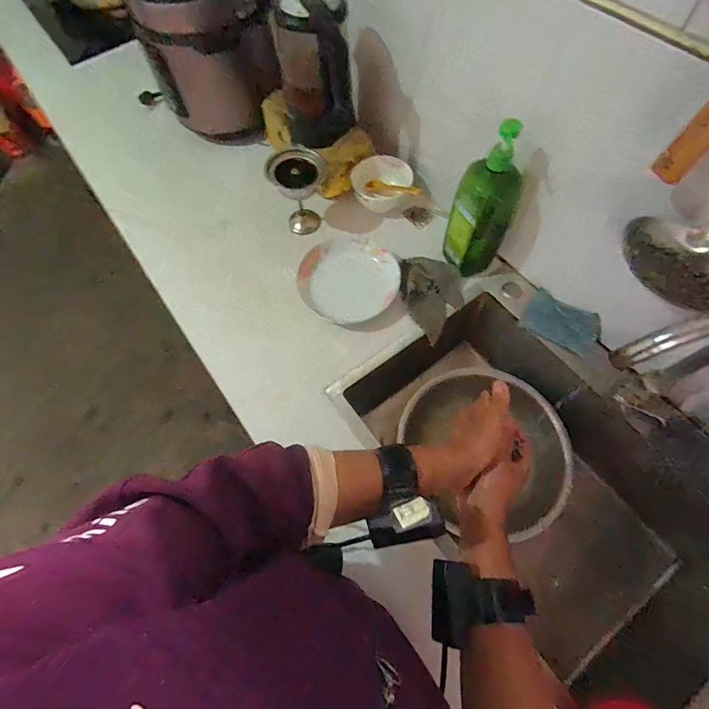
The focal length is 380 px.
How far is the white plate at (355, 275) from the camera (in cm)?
75.0
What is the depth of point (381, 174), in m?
0.782
